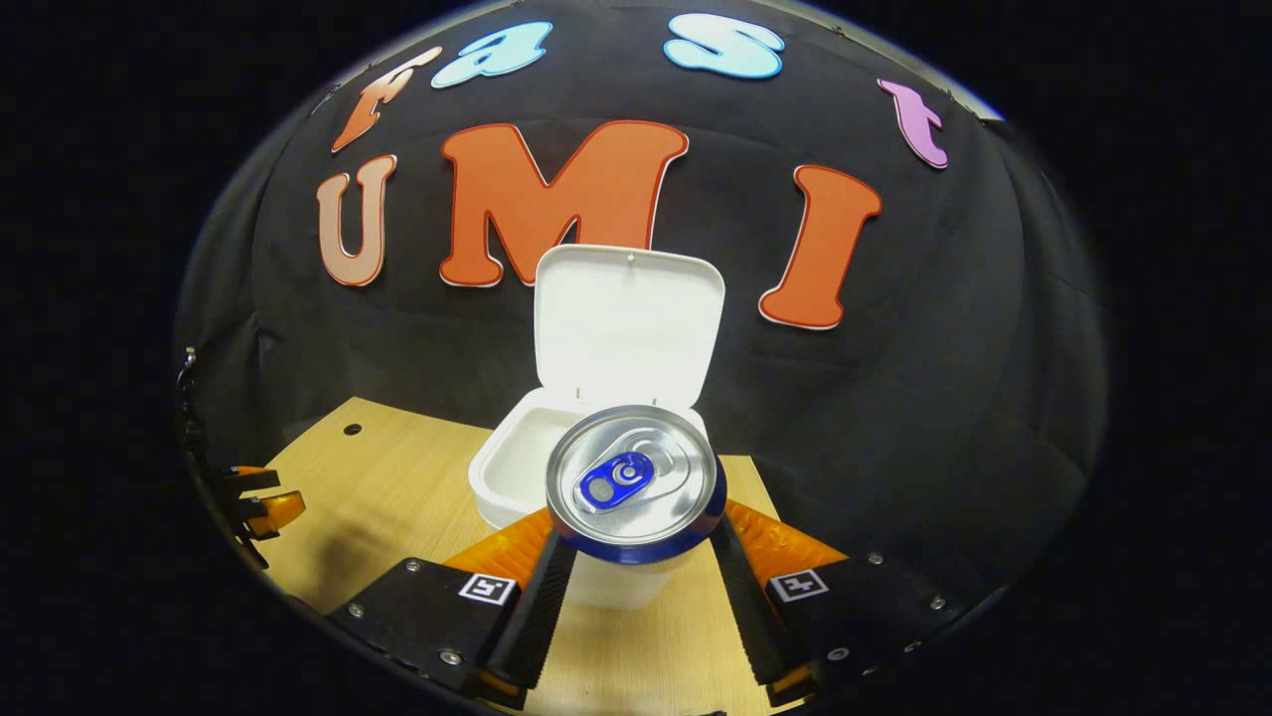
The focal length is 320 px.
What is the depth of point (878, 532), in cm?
49.4
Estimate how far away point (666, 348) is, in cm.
33.0
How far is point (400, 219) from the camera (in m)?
0.359
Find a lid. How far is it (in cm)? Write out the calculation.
Position in the image: (629, 301)
Edges: (534, 318), (714, 337)
Apparent span = √((714 − 534)² + (337 − 318)²) = 181 px
Physical span ≈ 18.9 cm
Depth = focal length × physical span / apparent span = 320 × 18.9 / 181 = 33.4 cm
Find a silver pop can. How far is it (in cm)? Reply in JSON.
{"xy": [633, 463], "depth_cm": 9.2}
